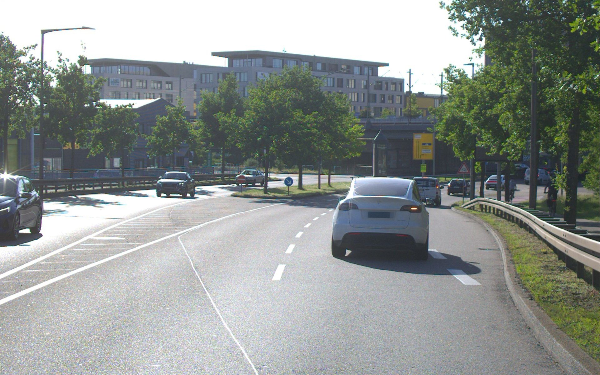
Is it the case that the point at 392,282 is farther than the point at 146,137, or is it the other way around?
the point at 146,137

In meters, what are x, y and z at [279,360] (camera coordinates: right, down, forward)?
(-0.16, 1.51, 9.24)

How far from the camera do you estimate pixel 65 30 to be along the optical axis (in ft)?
180

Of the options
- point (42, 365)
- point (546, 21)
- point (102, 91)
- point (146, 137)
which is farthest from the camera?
point (146, 137)

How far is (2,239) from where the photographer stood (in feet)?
78.9

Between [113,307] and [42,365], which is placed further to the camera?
[113,307]

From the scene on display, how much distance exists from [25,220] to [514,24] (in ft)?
38.3

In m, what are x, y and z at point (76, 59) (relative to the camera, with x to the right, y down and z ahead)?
(-12.62, -7.02, 60.90)

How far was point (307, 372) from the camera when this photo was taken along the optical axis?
872 centimetres

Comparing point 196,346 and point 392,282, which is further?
point 392,282

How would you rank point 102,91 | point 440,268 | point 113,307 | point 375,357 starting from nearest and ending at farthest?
1. point 375,357
2. point 113,307
3. point 440,268
4. point 102,91

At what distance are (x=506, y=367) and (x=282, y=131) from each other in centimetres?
6094

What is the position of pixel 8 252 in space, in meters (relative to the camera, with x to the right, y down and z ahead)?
(-5.49, 1.30, 20.32)

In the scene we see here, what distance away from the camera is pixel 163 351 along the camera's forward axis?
9540mm

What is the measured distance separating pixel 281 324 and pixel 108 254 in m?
9.80

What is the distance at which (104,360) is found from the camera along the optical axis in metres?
9.01

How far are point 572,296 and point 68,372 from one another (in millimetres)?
7035

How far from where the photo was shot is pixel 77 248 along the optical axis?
22.1 m

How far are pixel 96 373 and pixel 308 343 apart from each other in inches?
99.3

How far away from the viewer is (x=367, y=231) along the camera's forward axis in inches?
787

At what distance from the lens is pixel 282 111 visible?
71267 millimetres

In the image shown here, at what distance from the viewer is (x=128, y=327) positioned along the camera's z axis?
11.1 meters

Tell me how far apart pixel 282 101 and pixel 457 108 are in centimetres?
1549
